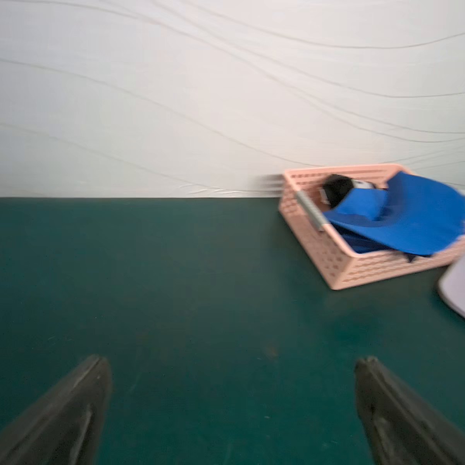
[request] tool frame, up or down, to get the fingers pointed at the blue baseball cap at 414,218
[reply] Down.
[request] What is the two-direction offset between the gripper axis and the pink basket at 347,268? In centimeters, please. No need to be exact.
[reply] Right 16 cm and down 12 cm.
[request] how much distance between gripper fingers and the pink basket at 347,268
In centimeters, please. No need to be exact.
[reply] 30 cm.
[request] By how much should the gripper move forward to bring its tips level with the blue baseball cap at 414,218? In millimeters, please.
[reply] 265 mm.
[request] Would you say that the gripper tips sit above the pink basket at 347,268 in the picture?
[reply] No.
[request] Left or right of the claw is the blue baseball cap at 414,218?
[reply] Right.
